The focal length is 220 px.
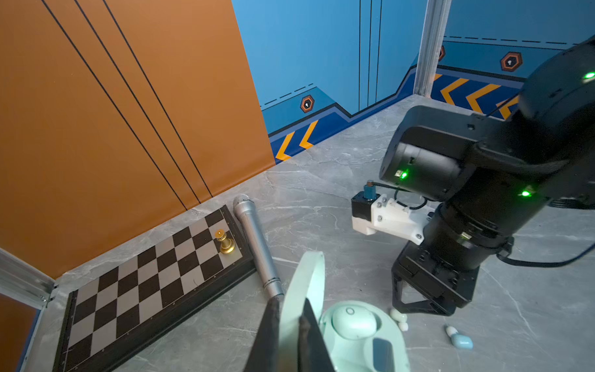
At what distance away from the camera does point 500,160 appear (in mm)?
161

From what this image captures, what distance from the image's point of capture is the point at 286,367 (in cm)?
7.5

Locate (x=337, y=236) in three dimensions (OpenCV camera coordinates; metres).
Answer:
(0.076, 0.091, 0.430)

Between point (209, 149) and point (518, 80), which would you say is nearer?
point (209, 149)

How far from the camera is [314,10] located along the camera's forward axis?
50.9cm

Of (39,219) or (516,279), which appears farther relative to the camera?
(39,219)

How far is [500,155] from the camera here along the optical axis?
162 millimetres

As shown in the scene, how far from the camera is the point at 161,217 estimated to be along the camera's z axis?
21.89 inches

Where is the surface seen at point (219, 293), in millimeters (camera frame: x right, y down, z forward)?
(-138, 175, 381)

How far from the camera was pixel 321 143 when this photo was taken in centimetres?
66.7

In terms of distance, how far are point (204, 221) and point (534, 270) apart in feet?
1.84

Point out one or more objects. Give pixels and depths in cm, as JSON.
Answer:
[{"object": "table", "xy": [322, 203], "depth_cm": 49.7}, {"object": "bare socket", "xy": [383, 356], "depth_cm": 9.8}, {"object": "pale green case", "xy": [351, 356], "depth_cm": 9.7}]

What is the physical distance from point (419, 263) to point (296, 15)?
523 mm

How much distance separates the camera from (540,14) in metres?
0.52

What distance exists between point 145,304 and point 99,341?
0.07 m

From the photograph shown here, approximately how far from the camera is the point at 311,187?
21.31 inches

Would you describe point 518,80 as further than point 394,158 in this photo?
Yes

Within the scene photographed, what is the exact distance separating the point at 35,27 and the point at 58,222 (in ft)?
1.13
